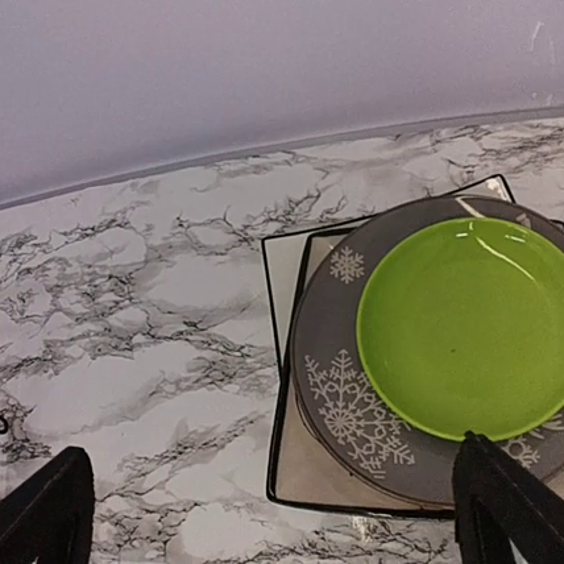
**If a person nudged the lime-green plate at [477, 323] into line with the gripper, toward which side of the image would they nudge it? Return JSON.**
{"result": "left"}

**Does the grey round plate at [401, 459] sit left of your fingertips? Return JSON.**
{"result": false}

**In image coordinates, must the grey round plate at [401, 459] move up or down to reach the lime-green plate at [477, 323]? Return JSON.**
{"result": "up"}

